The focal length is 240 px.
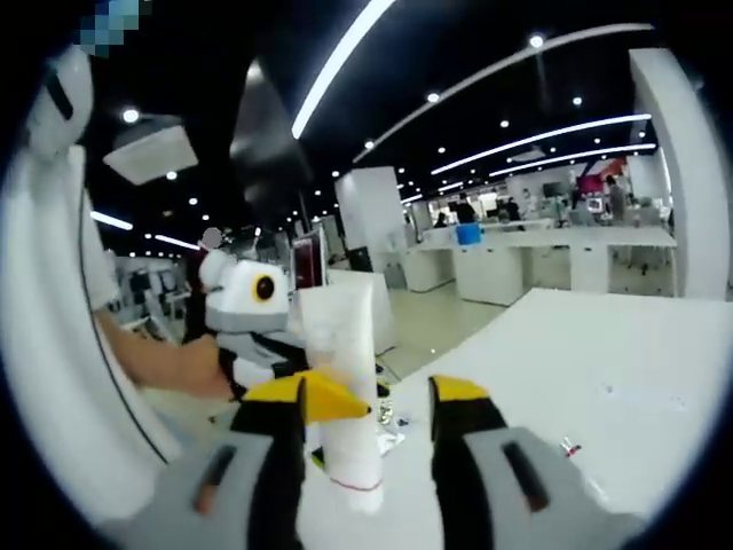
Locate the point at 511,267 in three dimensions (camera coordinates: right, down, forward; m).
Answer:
(1.606, -0.055, 2.356)

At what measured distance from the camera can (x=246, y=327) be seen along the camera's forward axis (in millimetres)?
187

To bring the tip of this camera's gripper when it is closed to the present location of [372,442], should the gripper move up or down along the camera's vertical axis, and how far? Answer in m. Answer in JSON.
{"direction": "down", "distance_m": 0.060}

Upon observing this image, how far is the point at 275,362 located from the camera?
0.15 metres

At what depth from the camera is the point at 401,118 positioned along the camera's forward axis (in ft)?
10.02

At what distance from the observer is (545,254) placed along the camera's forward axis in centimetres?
391.0

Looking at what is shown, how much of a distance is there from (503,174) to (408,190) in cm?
267.1

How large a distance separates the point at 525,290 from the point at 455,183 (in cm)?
388.1

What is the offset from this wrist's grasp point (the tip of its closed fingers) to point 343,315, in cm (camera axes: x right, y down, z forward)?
(-2.7, -2.9, 1.7)

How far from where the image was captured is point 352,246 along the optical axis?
517.8 centimetres

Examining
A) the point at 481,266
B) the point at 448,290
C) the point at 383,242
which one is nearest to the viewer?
the point at 481,266

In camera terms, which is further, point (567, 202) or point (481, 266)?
point (567, 202)

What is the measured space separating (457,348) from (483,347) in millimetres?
83

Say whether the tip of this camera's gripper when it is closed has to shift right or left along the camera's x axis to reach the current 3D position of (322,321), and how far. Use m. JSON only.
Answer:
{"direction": "left", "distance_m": 0.041}

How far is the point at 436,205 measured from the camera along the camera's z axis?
559.6 cm

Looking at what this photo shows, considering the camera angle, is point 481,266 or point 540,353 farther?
point 481,266

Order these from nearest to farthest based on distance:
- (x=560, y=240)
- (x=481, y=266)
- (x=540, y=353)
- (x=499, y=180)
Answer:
(x=540, y=353) → (x=560, y=240) → (x=481, y=266) → (x=499, y=180)

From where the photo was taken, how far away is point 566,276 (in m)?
2.63

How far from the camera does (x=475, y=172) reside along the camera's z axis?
5.46m

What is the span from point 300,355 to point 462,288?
3064 millimetres

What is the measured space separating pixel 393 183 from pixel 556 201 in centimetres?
370.2

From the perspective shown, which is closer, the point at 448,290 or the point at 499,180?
the point at 448,290

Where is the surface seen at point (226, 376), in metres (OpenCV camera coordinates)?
(-0.133, 0.098, 0.182)

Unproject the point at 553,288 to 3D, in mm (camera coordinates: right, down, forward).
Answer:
(2411, 205, 2435)

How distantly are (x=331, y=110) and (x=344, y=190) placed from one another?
232.9cm

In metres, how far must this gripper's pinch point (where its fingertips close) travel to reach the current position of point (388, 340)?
2.14

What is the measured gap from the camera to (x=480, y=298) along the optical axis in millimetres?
2757
